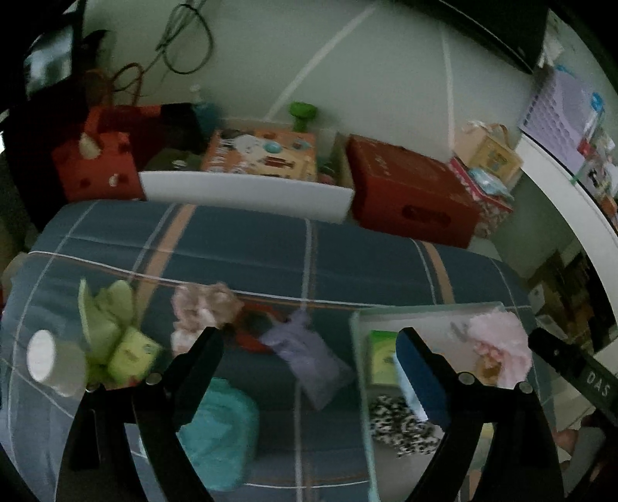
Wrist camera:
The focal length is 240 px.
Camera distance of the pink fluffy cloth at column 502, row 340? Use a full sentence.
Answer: The range from the camera to the pink fluffy cloth at column 502, row 340 is 220 millimetres.
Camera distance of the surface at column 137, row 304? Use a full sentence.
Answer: The range from the camera to the surface at column 137, row 304 is 235 millimetres.
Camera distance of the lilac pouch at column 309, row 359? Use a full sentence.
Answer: The range from the camera to the lilac pouch at column 309, row 359 is 216 millimetres.
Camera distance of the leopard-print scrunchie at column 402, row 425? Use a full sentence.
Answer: The range from the camera to the leopard-print scrunchie at column 402, row 425 is 185 millimetres.
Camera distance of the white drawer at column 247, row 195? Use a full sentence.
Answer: The range from the camera to the white drawer at column 247, row 195 is 389 millimetres.
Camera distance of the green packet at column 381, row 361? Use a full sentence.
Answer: The range from the camera to the green packet at column 381, row 361 is 229 millimetres.
